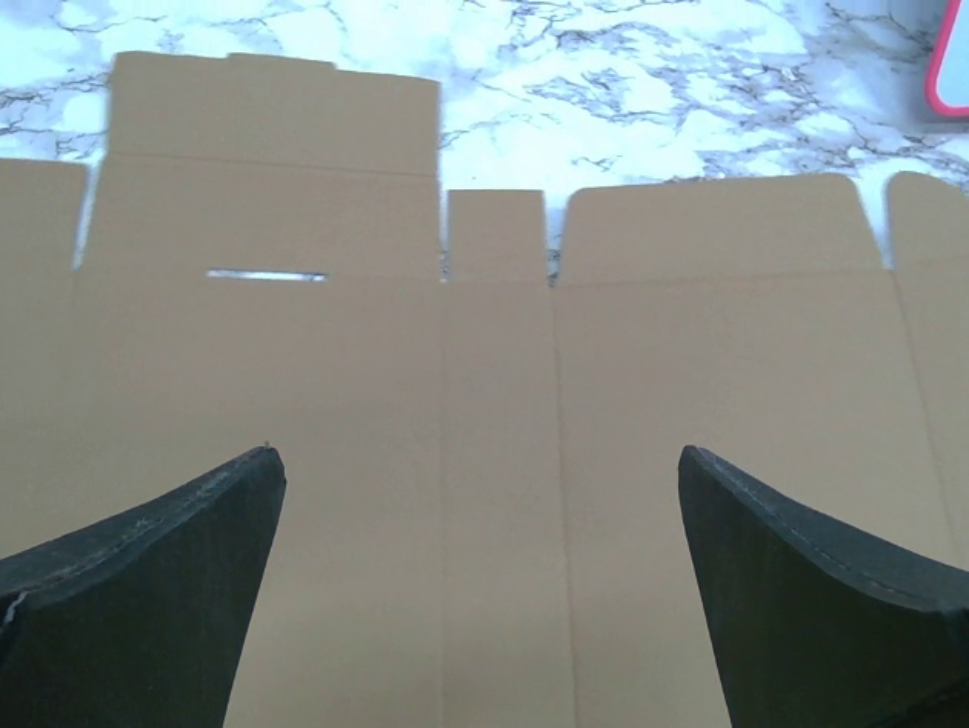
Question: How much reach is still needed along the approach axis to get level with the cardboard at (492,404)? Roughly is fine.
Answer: Approximately 0.13m

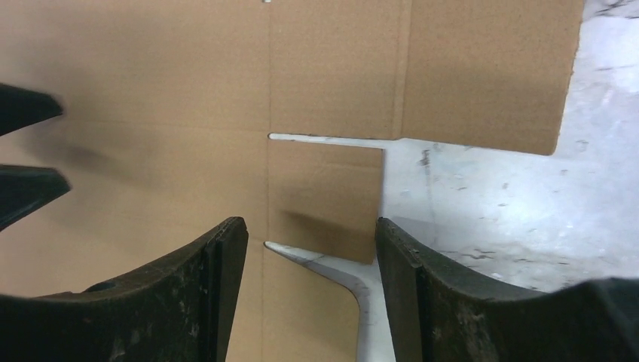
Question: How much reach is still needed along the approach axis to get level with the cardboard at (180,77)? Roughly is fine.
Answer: Approximately 0.08m

